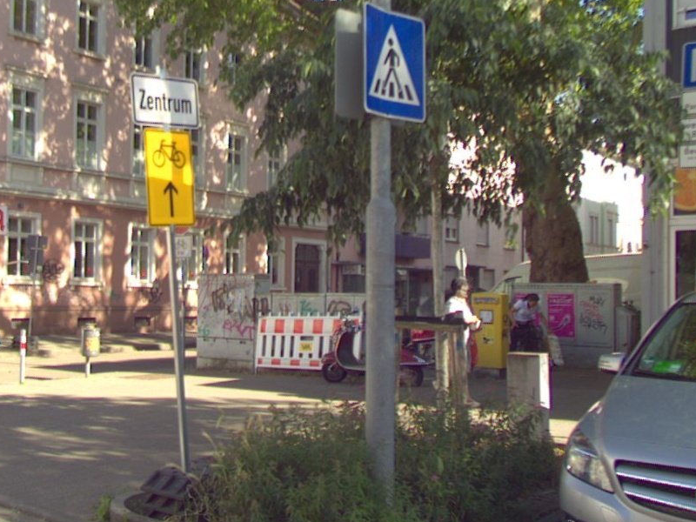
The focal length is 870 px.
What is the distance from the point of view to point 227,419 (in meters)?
10.6

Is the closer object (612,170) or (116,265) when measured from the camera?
(612,170)

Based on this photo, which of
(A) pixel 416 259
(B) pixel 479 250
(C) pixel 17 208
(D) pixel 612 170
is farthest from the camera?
(B) pixel 479 250

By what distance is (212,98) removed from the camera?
1258 inches

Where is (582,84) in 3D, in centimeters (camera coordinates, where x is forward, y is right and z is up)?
(744, 181, 136)

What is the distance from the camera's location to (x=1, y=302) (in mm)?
23720

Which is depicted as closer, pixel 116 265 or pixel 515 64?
pixel 515 64

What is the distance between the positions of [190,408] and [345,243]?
4303mm

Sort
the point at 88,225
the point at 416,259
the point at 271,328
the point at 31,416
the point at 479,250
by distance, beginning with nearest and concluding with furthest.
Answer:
the point at 31,416 < the point at 271,328 < the point at 88,225 < the point at 416,259 < the point at 479,250

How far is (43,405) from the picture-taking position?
1160 cm

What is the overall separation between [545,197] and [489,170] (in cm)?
49

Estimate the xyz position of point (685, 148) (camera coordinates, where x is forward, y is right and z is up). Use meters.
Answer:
(8.62, 2.97, 0.99)

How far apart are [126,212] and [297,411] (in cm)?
1790

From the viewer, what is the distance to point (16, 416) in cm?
1049

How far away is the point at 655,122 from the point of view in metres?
7.84

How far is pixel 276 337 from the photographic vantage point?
1557cm

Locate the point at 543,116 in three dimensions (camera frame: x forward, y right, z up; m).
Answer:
(7.76, 1.58, 1.18)

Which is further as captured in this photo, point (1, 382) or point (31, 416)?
point (1, 382)

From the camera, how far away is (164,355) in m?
25.6

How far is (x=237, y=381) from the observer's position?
632 inches

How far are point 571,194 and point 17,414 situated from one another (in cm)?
715

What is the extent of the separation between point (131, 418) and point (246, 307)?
18.2 ft

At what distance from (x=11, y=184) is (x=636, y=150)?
2038 cm
